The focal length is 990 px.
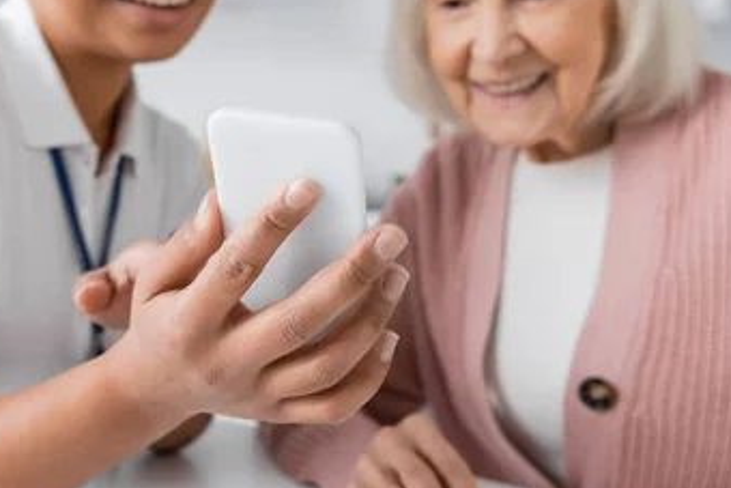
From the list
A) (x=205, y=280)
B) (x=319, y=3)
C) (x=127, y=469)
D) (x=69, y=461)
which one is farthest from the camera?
(x=319, y=3)

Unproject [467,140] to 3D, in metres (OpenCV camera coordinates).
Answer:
(0.12, -0.12, 1.20)

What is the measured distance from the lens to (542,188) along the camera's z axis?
1115 millimetres

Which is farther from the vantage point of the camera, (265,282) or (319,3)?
(319,3)

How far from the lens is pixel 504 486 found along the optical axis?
0.89m

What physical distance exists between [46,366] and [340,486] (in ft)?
1.05

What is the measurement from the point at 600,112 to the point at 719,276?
209 millimetres

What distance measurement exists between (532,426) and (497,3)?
0.44 meters

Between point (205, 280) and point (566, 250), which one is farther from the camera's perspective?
point (566, 250)

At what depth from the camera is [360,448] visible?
85 centimetres

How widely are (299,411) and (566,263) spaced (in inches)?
21.7

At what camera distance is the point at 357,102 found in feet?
9.98

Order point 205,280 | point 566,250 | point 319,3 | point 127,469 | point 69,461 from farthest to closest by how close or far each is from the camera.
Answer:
point 319,3
point 566,250
point 127,469
point 69,461
point 205,280

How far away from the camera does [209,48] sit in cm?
288

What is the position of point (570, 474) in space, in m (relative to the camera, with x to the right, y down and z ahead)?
(0.21, 0.23, 1.04)

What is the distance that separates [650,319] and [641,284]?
1.4 inches

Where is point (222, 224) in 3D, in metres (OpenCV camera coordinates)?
(-0.08, -0.01, 0.54)

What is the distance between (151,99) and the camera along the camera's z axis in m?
2.87

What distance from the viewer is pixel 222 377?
1.81 feet

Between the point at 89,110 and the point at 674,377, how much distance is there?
0.65 metres

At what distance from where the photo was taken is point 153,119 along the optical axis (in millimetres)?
1156

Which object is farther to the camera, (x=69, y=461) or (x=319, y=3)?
(x=319, y=3)

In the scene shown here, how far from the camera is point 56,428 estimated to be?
633 millimetres
